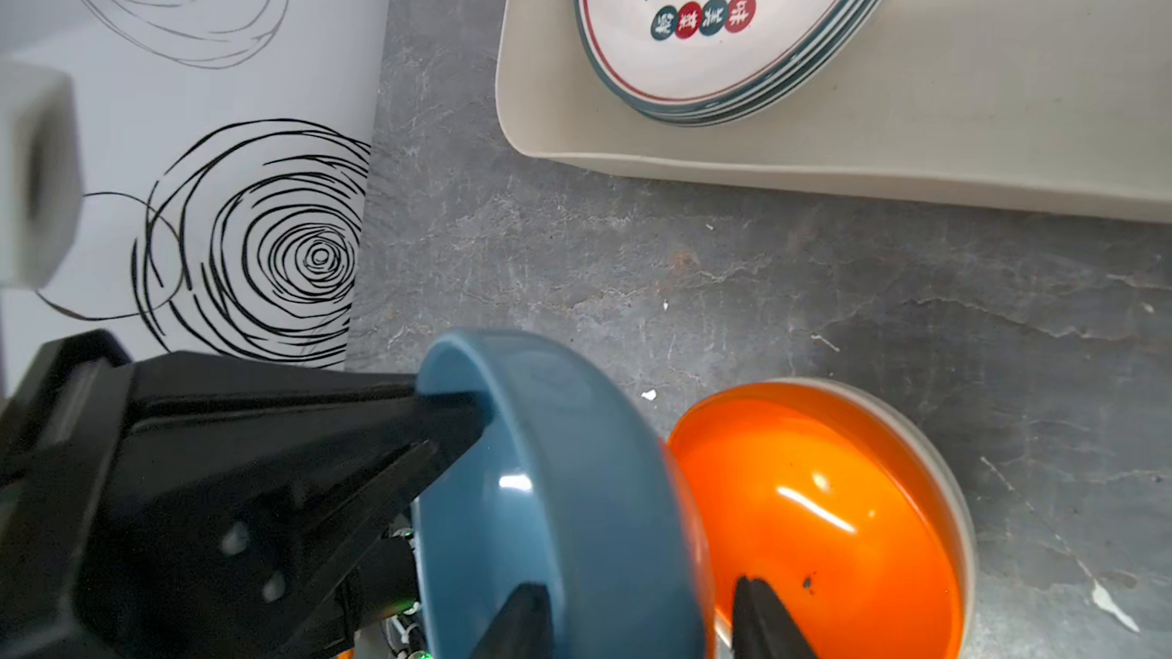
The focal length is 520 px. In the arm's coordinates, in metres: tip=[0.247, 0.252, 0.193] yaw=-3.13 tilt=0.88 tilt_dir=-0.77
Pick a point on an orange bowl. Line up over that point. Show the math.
Orange bowl: at (827, 494)
Going straight down, the gripper lands at: (632, 603)
Offset right in the image ~ -0.011 m, ignoring height (the point only appears right of the landing spot because of the viewpoint)
Offset up in the image ~ -0.005 m, ignoring height (the point only appears above the landing spot because of the viewpoint)
Image right, in the arm's axes = (cos(yaw), sin(yaw)) = (cos(-3.13), sin(-3.13)) = (-1.000, -0.012)
Image up, in the arm's axes = (-sin(yaw), cos(yaw)) = (0.012, -1.000)
Move = offset right * image right + offset up * image up = -0.011 * (-1.000, -0.012) + (-0.005) * (0.012, -1.000) = (0.011, 0.005) m
Goal = tip + move = (0.247, 0.252) + (0.011, 0.005) = (0.258, 0.257) m
Distance to move = sqrt(0.011**2 + 0.005**2) = 0.012 m
Already lined up (within 0.02 m)? 0.012 < 0.02, so yes
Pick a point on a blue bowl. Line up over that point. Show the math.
Blue bowl: at (559, 507)
Going straight down, the gripper lands at: (632, 603)
Offset right in the image ~ -0.004 m
Offset up in the image ~ 0.018 m
Image right, in the arm's axes = (cos(yaw), sin(yaw)) = (cos(-3.13), sin(-3.13)) = (-1.000, -0.012)
Image up, in the arm's axes = (-sin(yaw), cos(yaw)) = (0.012, -1.000)
Move = offset right * image right + offset up * image up = -0.004 * (-1.000, -0.012) + 0.018 * (0.012, -1.000) = (0.004, -0.018) m
Goal = tip + move = (0.247, 0.252) + (0.004, -0.018) = (0.251, 0.234) m
Distance to move = sqrt(0.004**2 + (-0.018)**2) = 0.018 m
Already lined up (within 0.02 m)? 0.018 < 0.02, so yes
